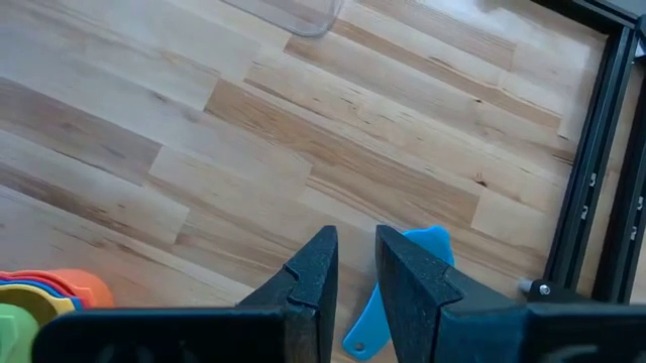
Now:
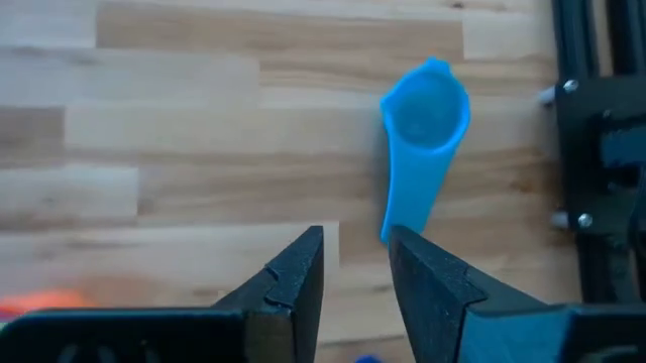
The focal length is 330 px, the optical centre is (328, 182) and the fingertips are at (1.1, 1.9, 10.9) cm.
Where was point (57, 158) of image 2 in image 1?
[139, 178]
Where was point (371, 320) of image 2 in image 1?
out of view
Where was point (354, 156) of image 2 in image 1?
[351, 269]
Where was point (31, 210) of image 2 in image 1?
[106, 208]
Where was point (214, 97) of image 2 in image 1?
[267, 179]
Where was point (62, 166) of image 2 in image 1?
[140, 185]
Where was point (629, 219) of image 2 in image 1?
out of view
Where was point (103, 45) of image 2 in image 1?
[208, 112]
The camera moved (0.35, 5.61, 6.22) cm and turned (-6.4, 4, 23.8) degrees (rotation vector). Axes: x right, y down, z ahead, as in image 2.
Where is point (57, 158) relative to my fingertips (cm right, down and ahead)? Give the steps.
Match in image 1: (139, 178)
Lens distortion: small
With the camera's turn undone = (139, 178) rotated by (6.4, -4, -23.8) degrees = (117, 226)
Parallax in y = 226 − 158 = 68 px
Pixels from centre = 226 − 182 = 44 px
Depth = (focal length × move down − pixels from centre × move ahead) ÷ parallax = (330 × 5.61 − 44 × 6.22) ÷ 68 = (1851.3 − 273.68) ÷ 68 = 1577.62 ÷ 68 = 23.2 cm
Right of the camera ≈ -19.4 cm
Down from the camera ≈ -1.7 cm
Offset = (right, down, depth) − fingertips = (-19.4, -1.7, 23.2) − (1.1, 1.9, 10.9) = (-20.5, -3.6, 12.3) cm
Is that point where the fingertips would close? no
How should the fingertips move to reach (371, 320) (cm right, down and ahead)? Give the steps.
Match in image 1: out of view, so can't triangulate
Estimated depth ≈ 24.6 cm
Right of the camera = (x − centre x) × depth ÷ focal length = (371 − 328) × 24.6 ÷ 330 = 3.2 cm
Down from the camera = (y − centre y) × depth ÷ focal length = (320 − 182) × 24.6 ÷ 330 = 10.3 cm
Offset = (right, down, depth) − fingertips = (3.2, 10.3, 24.6) − (1.1, 1.9, 10.9) = (2.1, 8.4, 13.7) cm
Is that point where the fingertips would close? no
